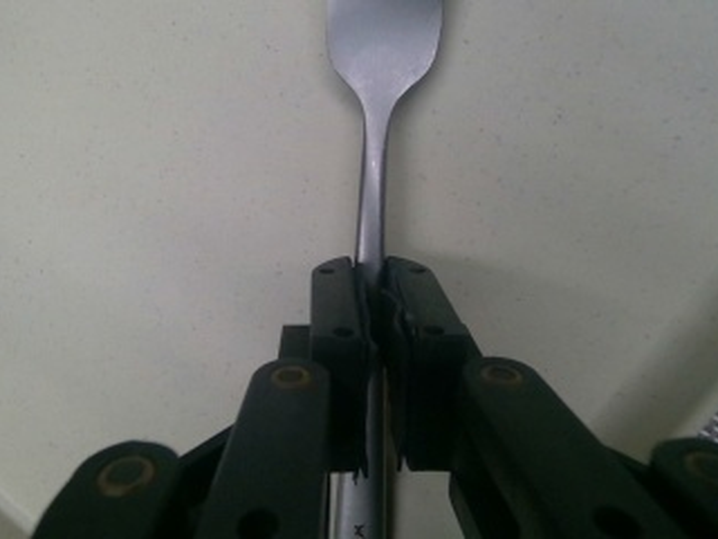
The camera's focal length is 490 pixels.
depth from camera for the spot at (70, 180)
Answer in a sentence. That's 5.1 in.
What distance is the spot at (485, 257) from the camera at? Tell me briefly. Depth: 4.4 in.
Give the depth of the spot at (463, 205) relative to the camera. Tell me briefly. Around 4.3 in.
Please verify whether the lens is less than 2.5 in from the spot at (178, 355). nope
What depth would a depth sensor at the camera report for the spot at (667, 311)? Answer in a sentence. The camera is 4.1 in from the spot at (667, 311).
